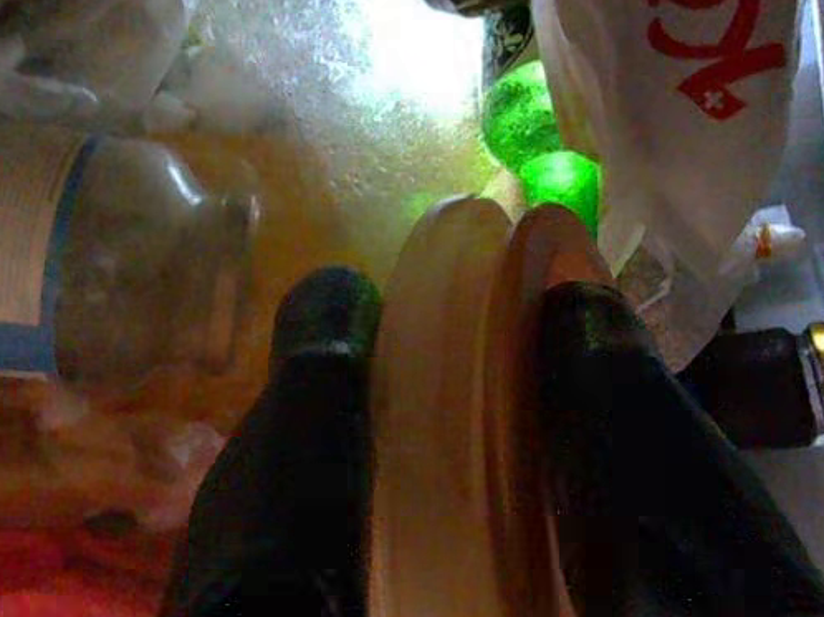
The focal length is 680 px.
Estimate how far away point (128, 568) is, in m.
0.20
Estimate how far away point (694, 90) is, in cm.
22.8
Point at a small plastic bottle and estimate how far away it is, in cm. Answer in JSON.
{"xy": [67, 253], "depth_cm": 18.4}
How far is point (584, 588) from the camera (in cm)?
6.5
